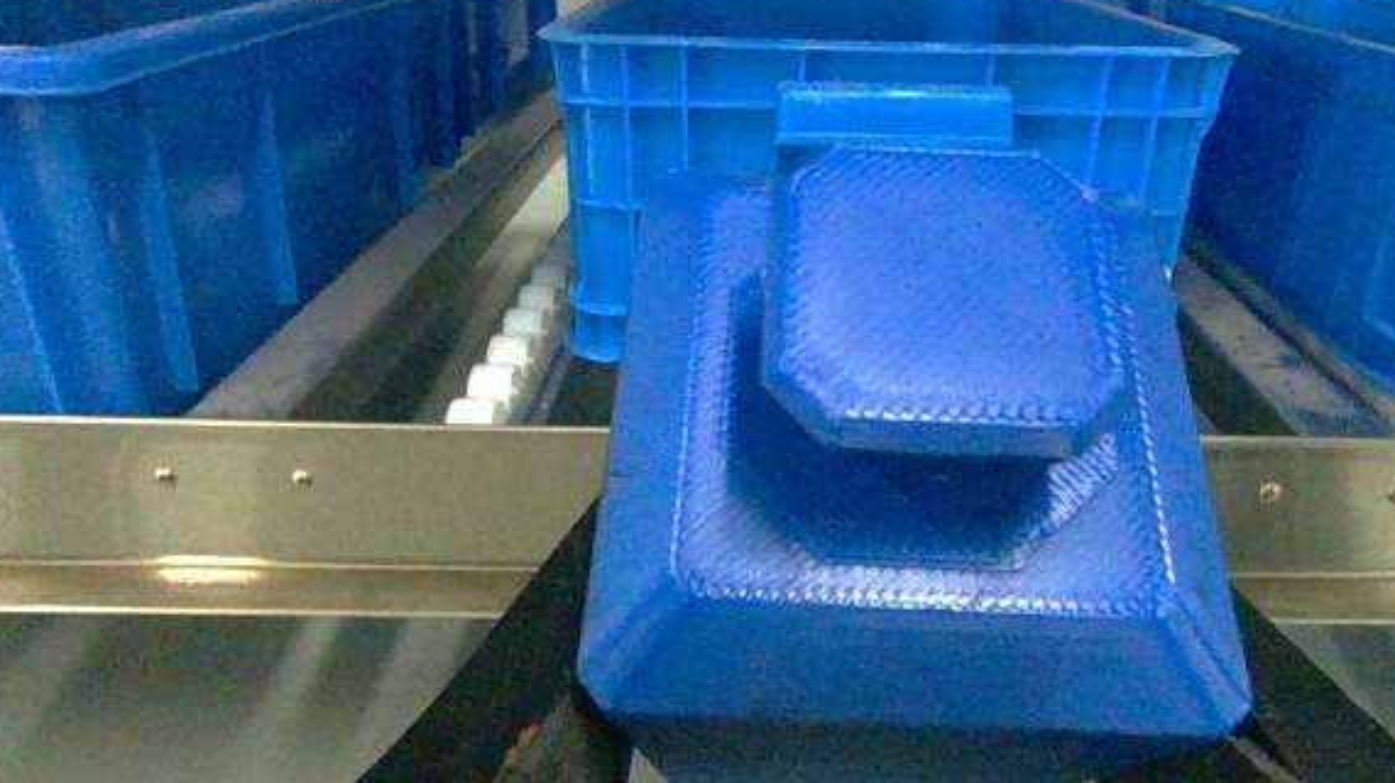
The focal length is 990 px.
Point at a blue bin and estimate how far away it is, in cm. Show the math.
Location: (676, 67)
Endpoints: (572, 171), (1215, 111)
Apparent span = sqrt((1215 - 572)**2 + (171 - 111)**2) = 646 px
True span ~ 29.3 cm
Depth = focal length * true span / apparent span = 990 * 29.3 / 646 = 44.9 cm
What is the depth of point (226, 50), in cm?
43.4
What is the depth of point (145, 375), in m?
0.417
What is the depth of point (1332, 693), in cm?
7.0
